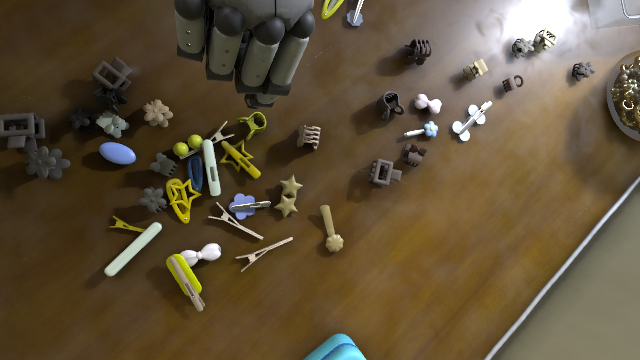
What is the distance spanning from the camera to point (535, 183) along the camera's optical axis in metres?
0.422

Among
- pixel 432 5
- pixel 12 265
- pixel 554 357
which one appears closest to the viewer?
pixel 12 265

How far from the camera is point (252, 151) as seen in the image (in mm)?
351

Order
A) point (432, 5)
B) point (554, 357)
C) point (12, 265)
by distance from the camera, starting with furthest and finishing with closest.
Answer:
point (432, 5) → point (554, 357) → point (12, 265)

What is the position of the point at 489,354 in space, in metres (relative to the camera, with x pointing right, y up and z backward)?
(0.192, -0.197, -0.394)

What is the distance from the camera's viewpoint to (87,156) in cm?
31.9

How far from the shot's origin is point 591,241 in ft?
1.425

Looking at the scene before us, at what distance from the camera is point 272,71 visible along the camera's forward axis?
184 millimetres

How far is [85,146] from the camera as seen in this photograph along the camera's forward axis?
31.9 cm

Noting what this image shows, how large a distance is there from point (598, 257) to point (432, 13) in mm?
345

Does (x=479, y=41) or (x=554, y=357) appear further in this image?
(x=479, y=41)

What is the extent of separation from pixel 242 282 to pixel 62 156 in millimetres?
201

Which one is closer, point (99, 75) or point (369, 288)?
point (99, 75)

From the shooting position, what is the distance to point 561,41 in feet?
1.442

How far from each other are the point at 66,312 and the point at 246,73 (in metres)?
0.287

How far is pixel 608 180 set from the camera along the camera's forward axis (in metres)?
0.445

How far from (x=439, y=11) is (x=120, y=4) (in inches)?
13.30

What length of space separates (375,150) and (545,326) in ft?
0.888

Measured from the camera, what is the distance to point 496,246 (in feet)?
1.333

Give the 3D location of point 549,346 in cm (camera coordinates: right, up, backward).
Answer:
(23.9, -17.4, -36.3)

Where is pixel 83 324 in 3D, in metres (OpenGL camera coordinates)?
(-0.212, -0.130, -0.313)

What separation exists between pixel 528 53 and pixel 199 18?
1.393 ft

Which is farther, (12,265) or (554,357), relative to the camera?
(554,357)
